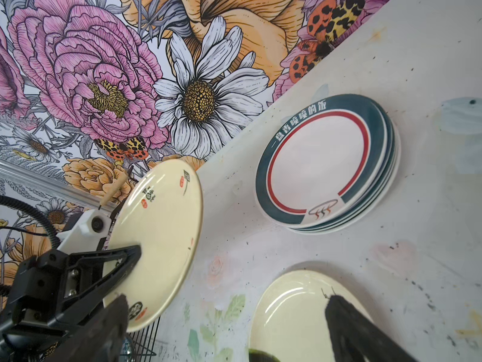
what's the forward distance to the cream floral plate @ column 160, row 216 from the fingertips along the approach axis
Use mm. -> 123
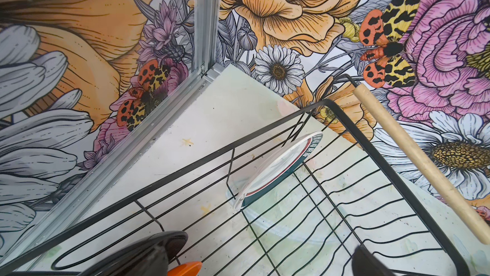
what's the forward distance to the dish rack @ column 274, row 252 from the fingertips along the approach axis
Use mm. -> 165
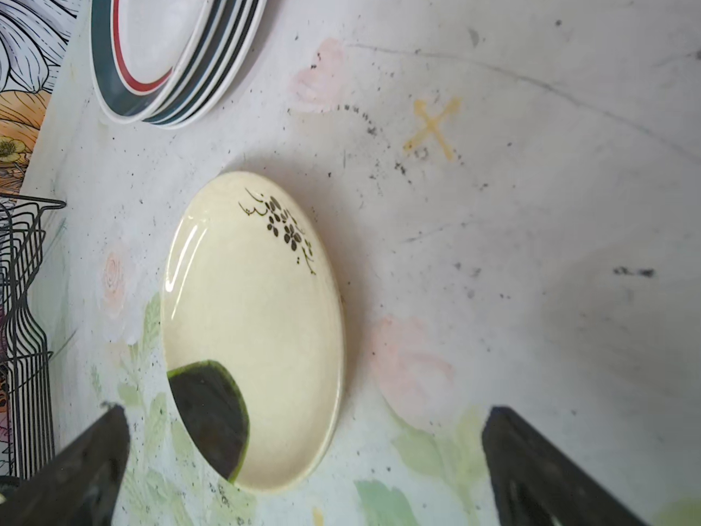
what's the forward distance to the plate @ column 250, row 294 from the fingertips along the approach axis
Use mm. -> 106
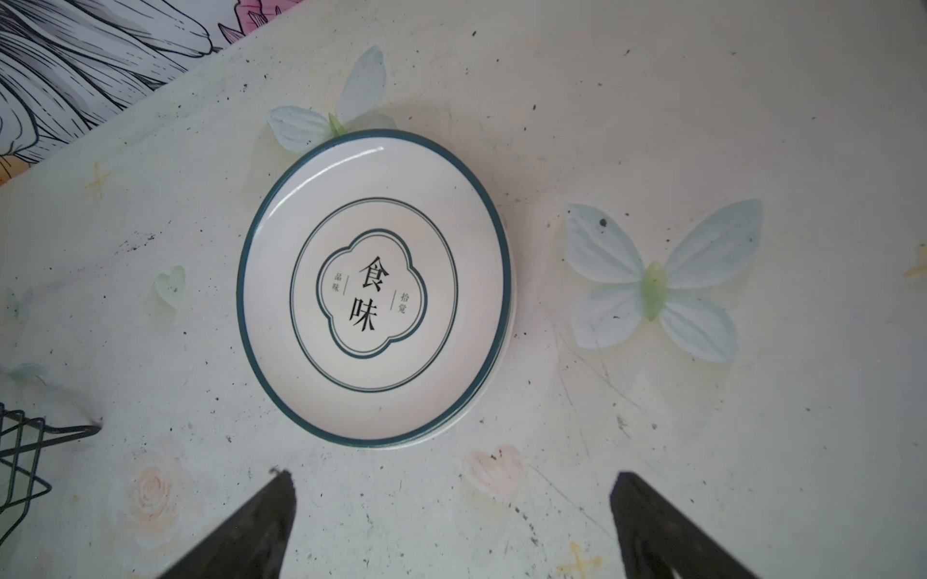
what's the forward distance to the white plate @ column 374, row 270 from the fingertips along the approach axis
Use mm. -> 136
